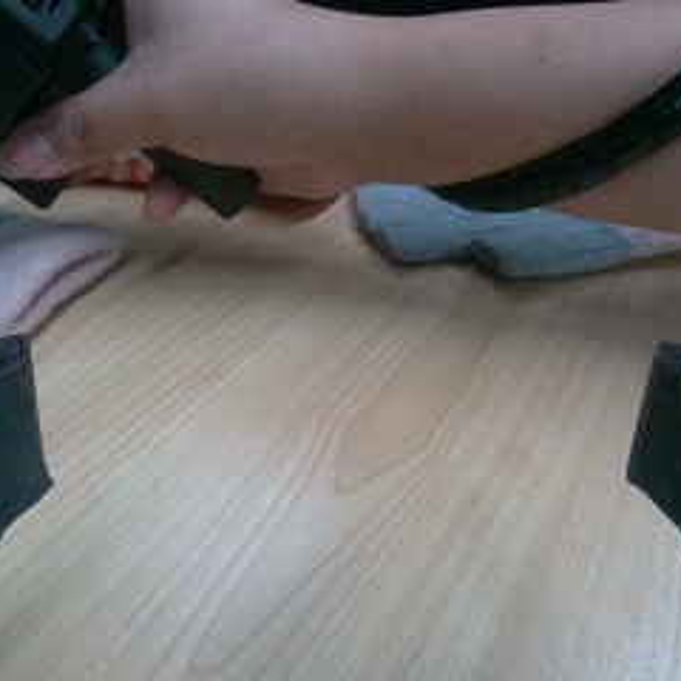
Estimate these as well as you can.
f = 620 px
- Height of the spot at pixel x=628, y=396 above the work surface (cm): 0.0
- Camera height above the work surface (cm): 13.0
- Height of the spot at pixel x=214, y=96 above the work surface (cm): 7.6
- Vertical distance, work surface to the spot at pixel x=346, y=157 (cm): 5.8
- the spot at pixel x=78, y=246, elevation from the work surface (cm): 1.7
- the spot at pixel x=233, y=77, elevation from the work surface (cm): 8.1
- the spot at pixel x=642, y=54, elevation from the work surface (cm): 9.4
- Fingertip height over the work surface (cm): 5.6
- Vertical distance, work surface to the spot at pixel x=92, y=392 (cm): 0.0
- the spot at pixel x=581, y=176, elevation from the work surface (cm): 6.1
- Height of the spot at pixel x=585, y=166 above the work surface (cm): 6.4
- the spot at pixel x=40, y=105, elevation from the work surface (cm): 7.0
